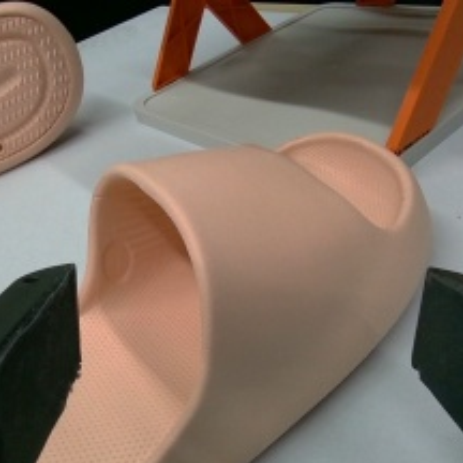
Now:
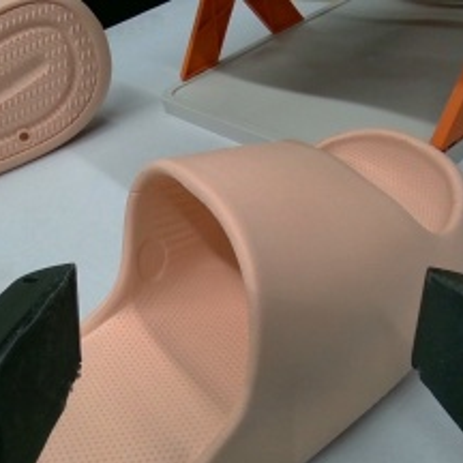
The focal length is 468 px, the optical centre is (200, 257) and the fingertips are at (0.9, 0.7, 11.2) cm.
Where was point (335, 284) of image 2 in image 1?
[285, 278]
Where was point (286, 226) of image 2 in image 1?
[236, 224]
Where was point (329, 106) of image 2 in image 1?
[293, 112]
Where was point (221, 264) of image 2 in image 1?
[185, 264]
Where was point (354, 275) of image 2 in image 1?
[304, 270]
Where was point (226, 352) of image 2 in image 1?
[189, 349]
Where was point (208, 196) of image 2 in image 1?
[163, 197]
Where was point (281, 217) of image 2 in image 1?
[232, 216]
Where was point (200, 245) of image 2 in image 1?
[165, 247]
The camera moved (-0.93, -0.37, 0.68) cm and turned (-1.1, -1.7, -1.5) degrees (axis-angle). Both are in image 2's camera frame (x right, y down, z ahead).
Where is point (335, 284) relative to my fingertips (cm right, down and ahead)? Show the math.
Same point in image 1: (285, 278)
Lens distortion: small
Without the rotation = (285, 278) rotated by (1.1, 1.7, 1.5) degrees = (299, 272)
Parallax in x = 299 - 335 = -36 px
Pixels from centre = 299 - 200 = 99 px
Depth = (focal length * move right - pixels from centre * move ahead) / parallax = (468 * (-0.93) - 99 * 0.68) / (-36) = (-435.24 - 67.32) / (-36) = -502.56 / (-36) = 14.0 cm
Right of the camera = (x - centre x) * depth / focal length = (335 - 200) * 14.0 / 468 = 4.0 cm
Down from the camera = (y - centre y) * depth / focal length = (284 - 257) * 14.0 / 468 = 0.8 cm
Offset = (right, down, depth) - fingertips = (4.0, 0.8, 14.0) - (0.9, 0.7, 11.2) = (3.1, 0.1, 2.8) cm
Between the fingers? no
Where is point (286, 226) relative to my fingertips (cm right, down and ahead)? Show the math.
Same point in image 1: (236, 224)
Lens distortion: small
Without the rotation = (236, 224) rotated by (1.1, 1.7, 1.5) degrees = (251, 216)
Parallax in x = 251 - 286 = -35 px
Pixels from centre = 251 - 200 = 51 px
Depth = (focal length * move right - pixels from centre * move ahead) / parallax = (468 * (-0.93) - 51 * 0.68) / (-35) = (-435.24 - 34.68) / (-35) = -469.92 / (-35) = 13.4 cm
Right of the camera = (x - centre x) * depth / focal length = (286 - 200) * 13.4 / 468 = 2.5 cm
Down from the camera = (y - centre y) * depth / focal length = (226 - 257) * 13.4 / 468 = -0.9 cm
Offset = (right, down, depth) - fingertips = (2.5, -0.9, 13.4) - (0.9, 0.7, 11.2) = (1.6, -1.6, 2.2) cm
Between the fingers? no
